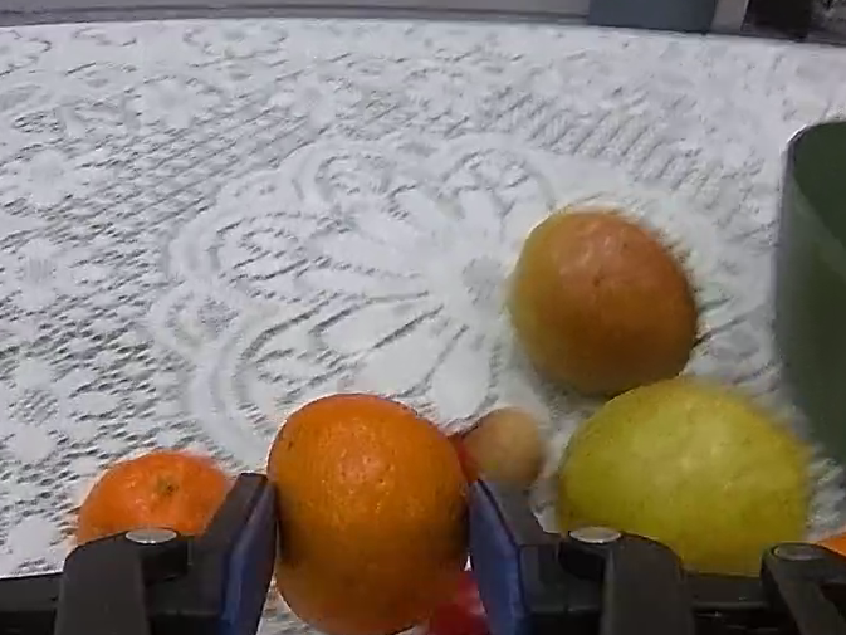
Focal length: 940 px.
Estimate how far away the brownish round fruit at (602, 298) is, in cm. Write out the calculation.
True span ≈ 5.9 cm
Endpoints: (514, 327), (684, 272)
Span in pixels = √((684 - 514)² + (327 - 272)²) = 179 px
Depth = focal length × true span / span in pixels = 940 × 5.9 / 179 = 31.0 cm
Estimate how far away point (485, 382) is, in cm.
32.3
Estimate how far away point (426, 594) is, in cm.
14.7
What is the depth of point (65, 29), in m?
0.540
